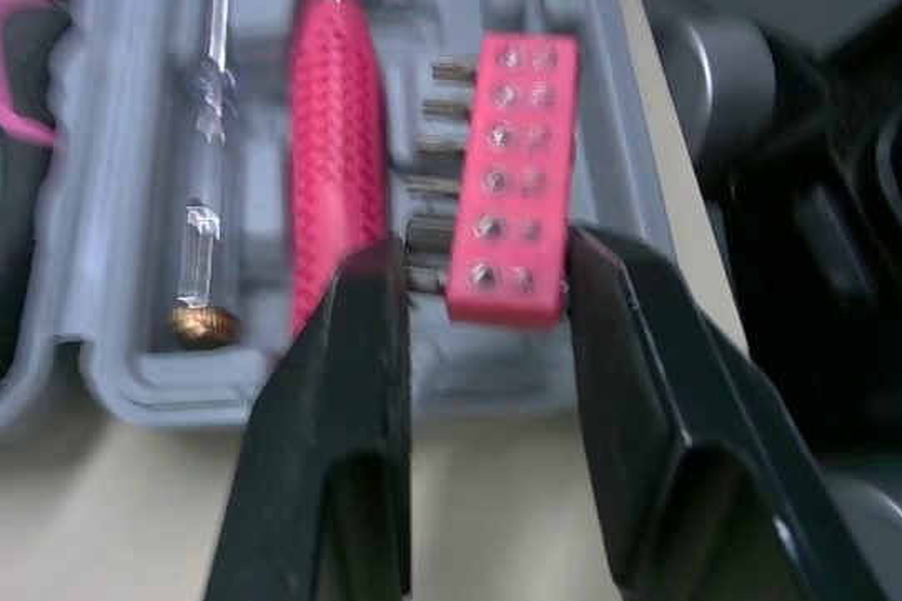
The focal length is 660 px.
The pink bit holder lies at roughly ten centimetres from the camera.
